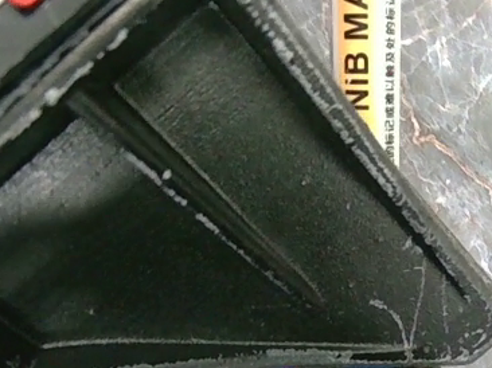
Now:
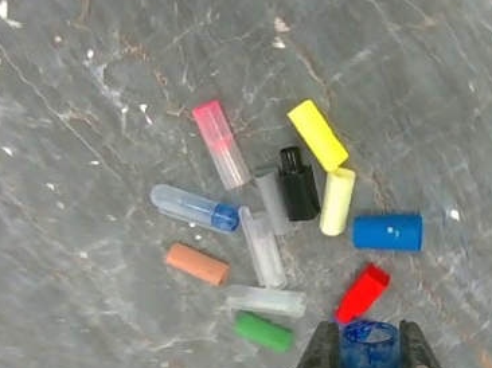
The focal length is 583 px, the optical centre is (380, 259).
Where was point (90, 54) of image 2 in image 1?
hidden
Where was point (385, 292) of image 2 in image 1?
hidden
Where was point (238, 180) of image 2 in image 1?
hidden
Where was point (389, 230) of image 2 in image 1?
hidden
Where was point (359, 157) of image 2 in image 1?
hidden
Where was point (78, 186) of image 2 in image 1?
hidden
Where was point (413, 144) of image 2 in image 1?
hidden
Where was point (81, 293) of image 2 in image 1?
hidden
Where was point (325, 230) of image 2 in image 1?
hidden
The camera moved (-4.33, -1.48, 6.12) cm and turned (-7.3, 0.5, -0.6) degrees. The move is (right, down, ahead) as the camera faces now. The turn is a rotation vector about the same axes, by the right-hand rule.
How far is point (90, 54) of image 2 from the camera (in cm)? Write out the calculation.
In image 1: hidden, so can't triangulate
Depth ≈ 26.0 cm
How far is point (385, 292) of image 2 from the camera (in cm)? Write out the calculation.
In image 1: hidden, so can't triangulate
Depth ≈ 29.6 cm
